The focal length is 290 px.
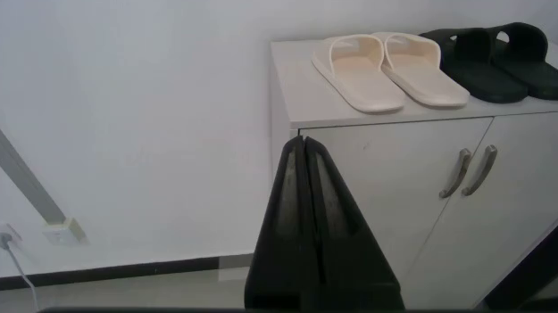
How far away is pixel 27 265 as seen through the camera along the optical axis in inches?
31.42

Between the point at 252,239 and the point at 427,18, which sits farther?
the point at 252,239

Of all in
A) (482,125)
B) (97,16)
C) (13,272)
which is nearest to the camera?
(482,125)

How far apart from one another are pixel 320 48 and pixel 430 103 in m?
0.150

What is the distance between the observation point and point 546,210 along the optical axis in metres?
0.486

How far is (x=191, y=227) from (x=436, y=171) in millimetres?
629

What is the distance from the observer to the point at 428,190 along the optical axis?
16.09 inches

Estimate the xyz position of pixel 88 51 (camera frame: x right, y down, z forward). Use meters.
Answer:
(-0.323, -0.179, 0.489)

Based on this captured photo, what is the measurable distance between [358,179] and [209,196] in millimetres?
455

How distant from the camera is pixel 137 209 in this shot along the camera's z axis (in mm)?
721

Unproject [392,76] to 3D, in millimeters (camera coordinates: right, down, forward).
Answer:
(142, -101, 362)

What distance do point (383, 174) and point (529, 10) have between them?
1.682 ft

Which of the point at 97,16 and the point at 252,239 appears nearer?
the point at 97,16

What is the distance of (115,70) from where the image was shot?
20.28 inches

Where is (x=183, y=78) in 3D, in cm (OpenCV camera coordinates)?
(-17.8, -14.5, 54.1)

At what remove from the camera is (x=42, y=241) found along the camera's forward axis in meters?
0.749

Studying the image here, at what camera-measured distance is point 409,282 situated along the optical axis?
59.9cm

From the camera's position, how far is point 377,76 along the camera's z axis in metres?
0.349

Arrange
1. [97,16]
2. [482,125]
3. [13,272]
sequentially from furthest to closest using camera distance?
1. [13,272]
2. [97,16]
3. [482,125]

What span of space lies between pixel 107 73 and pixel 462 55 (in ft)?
1.891

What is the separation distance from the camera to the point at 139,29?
1.579ft

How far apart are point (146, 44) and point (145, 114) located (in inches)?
5.46
